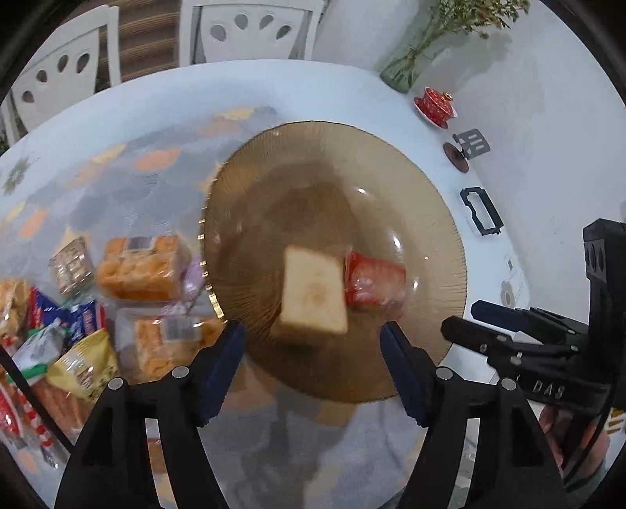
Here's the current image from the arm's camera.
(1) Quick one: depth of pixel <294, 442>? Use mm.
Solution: 182 mm
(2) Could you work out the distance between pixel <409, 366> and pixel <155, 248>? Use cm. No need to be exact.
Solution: 19 cm
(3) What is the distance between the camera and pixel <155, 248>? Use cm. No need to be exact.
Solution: 16 cm
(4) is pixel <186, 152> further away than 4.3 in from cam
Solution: yes
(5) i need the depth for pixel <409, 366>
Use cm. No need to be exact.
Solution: 7 cm
